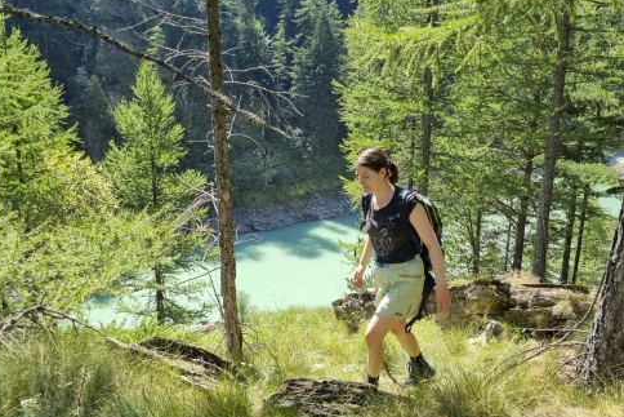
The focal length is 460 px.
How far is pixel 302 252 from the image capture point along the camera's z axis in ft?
103

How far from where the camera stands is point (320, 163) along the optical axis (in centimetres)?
4282

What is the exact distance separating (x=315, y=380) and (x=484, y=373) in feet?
3.42

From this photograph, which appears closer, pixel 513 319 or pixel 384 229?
pixel 384 229

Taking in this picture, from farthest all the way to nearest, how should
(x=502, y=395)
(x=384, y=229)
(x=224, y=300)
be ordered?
(x=224, y=300)
(x=384, y=229)
(x=502, y=395)

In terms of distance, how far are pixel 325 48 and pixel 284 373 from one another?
39487mm

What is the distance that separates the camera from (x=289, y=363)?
4435 millimetres

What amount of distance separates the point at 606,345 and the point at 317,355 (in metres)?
2.81

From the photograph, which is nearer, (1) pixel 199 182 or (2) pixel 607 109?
(1) pixel 199 182

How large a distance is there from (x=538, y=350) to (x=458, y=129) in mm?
8602

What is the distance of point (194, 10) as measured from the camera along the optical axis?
57475 millimetres

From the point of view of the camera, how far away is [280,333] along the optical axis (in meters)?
6.92

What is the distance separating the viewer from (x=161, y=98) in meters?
13.2

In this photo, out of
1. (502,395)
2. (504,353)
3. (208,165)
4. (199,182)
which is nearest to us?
(502,395)

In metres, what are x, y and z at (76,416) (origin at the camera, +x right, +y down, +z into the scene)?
(-1.25, 1.10, 2.47)

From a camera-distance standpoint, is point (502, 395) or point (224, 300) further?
point (224, 300)

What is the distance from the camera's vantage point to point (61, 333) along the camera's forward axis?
10.7 feet

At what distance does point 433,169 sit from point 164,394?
9748 mm

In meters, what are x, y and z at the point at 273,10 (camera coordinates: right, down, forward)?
(-5.30, -27.56, 64.98)

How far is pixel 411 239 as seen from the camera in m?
3.04

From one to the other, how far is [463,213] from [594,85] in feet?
16.6

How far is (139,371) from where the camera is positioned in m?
3.02

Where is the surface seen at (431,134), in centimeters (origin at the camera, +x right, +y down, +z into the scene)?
(286, -176, 1115)
